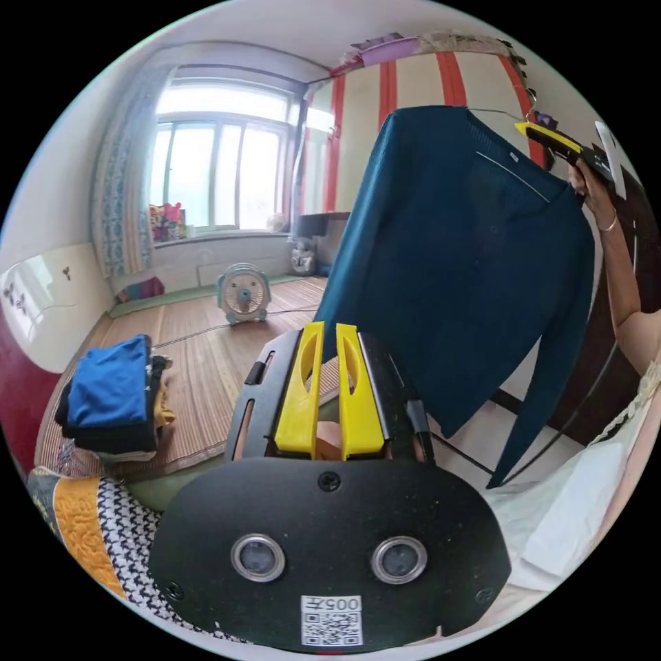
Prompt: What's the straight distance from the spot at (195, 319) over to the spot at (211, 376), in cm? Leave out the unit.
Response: 62.3

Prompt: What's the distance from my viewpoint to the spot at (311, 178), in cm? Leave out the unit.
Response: 143.5

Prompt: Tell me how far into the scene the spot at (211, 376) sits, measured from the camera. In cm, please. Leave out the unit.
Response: 64.8

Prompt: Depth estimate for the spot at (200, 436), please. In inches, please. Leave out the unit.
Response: 17.2

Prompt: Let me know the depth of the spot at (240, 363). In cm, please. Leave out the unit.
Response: 74.5

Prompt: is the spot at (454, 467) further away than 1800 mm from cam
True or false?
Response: false

